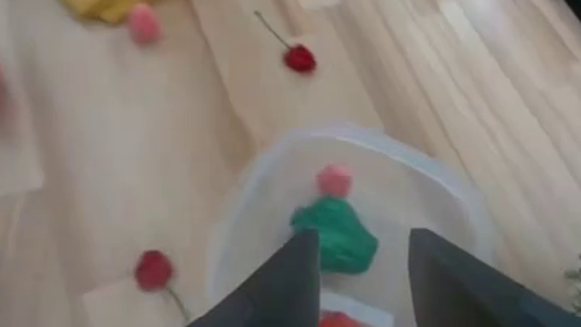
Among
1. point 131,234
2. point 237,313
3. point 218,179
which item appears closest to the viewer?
point 237,313

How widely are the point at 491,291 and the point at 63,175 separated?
0.32 meters

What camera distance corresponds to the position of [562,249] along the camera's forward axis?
14.23 inches

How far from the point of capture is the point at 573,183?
391mm

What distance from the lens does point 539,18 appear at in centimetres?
47.8

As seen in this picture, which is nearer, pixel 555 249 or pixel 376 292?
pixel 376 292

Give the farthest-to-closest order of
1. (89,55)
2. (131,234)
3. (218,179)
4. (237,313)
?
(89,55), (218,179), (131,234), (237,313)

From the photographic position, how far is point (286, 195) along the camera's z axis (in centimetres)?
35.0

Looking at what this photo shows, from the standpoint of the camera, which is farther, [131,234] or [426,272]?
[131,234]

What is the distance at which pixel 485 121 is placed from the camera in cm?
40.7

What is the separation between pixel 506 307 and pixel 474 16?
0.46m

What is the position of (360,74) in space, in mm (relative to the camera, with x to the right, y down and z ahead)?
(62, -77, 409)

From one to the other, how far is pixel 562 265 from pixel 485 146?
11.3 centimetres

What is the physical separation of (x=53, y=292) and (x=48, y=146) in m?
0.10

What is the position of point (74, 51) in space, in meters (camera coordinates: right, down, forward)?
(-0.165, -0.086, 0.378)

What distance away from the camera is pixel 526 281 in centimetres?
34.5

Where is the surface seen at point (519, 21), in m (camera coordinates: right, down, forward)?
(0.236, -0.147, 0.471)

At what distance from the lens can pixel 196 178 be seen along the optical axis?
346 millimetres

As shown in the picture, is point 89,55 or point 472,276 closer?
point 472,276

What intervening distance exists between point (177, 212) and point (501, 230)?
0.25 m

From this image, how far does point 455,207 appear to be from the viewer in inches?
14.32

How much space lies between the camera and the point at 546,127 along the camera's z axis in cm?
41.4

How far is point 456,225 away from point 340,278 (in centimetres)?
10.3
